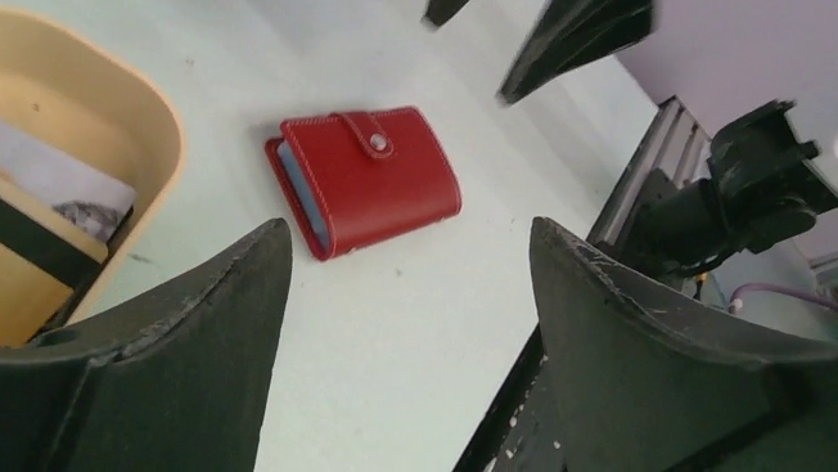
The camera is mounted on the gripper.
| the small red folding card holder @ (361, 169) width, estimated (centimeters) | 7.5 |
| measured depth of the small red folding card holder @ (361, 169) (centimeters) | 30.1 |
